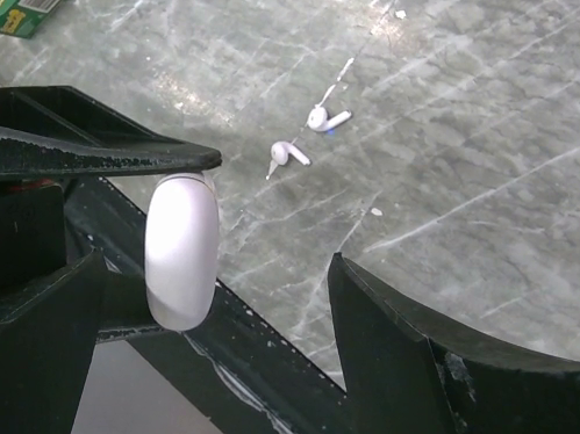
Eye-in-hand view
Input: For alignment with the earbud located at (320, 123), is a left correction of the hand required?
Output: no
Input: how far do I still have to push forward to be even with the earbud located at (320, 123)
Use millimetres. A rough figure will do.
Output: Estimated 188 millimeters.
